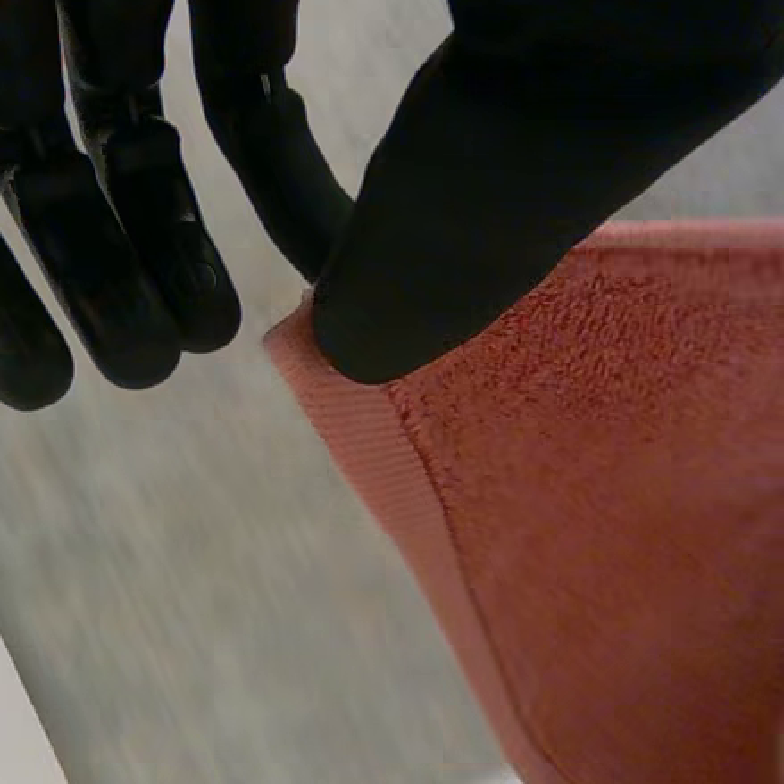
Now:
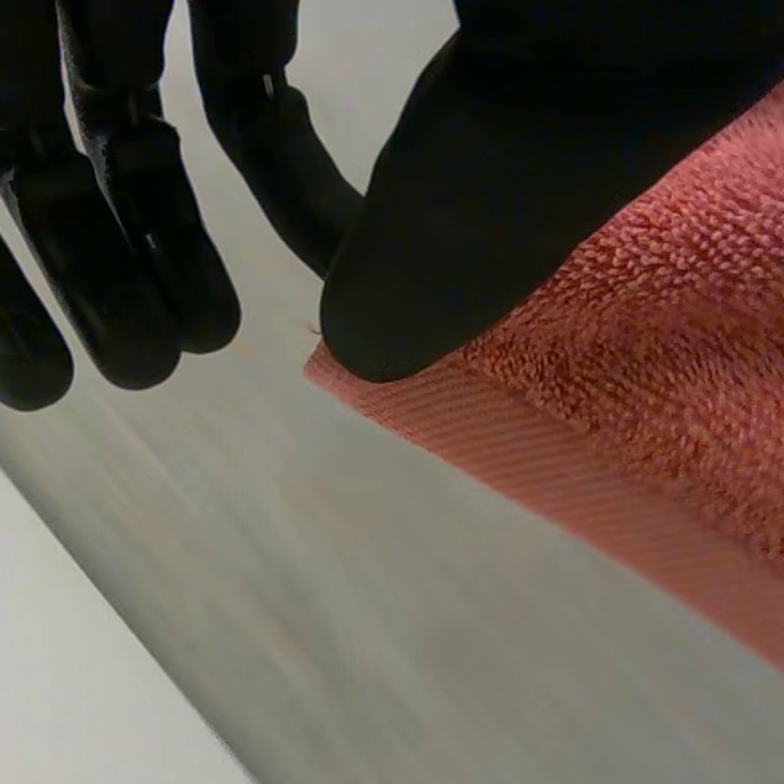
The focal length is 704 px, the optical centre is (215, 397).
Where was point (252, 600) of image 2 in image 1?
[48, 481]
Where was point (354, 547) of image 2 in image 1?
[154, 458]
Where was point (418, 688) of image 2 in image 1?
[170, 599]
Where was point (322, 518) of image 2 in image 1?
[134, 424]
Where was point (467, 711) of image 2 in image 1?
[206, 631]
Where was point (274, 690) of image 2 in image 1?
[42, 566]
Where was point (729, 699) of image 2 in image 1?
[430, 678]
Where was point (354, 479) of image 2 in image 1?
[174, 397]
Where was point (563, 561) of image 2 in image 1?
[331, 522]
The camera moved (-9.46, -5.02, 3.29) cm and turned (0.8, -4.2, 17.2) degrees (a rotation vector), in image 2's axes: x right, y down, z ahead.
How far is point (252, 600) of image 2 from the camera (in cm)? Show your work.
Same point in image 1: (48, 481)
Lens distortion: small
With the camera's turn undone = (48, 481) rotated by (-0.8, 4.2, -17.2) degrees = (134, 527)
Disparity in x = 134 − 252 = -118 px
Pixels from centre = 134 − 215 = -81 px
Depth = (focal length × move right − pixels from centre × move ahead) ÷ disparity = (704 × (-9.46) − (-81) × 3.29) ÷ (-118) = (-6659.84 − (-266.49)) ÷ (-118) = -6393.35 ÷ (-118) = 54.2 cm
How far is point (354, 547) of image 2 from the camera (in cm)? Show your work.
Same point in image 1: (154, 458)
Lens distortion: small
With the camera's turn undone = (154, 458) rotated by (-0.8, 4.2, -17.2) degrees = (227, 475)
Disparity in x = 227 − 354 = -127 px
Pixels from centre = 227 − 215 = 12 px
Depth = (focal length × move right − pixels from centre × move ahead) ÷ disparity = (704 × (-9.46) − 12 × 3.29) ÷ (-127) = (-6659.84 − 39.48) ÷ (-127) = -6699.32 ÷ (-127) = 52.8 cm
